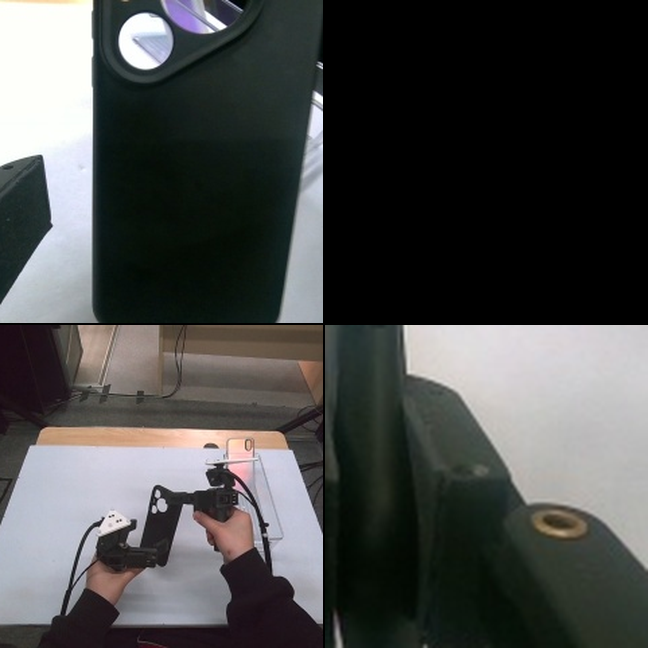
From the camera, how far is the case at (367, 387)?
About 10.1 cm

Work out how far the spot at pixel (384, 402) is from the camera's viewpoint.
About 9.9 cm

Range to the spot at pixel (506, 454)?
About 28.0 cm

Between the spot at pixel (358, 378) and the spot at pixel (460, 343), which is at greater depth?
The spot at pixel (460, 343)

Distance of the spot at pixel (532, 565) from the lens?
About 7.2 cm

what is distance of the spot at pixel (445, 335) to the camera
About 31.7 cm

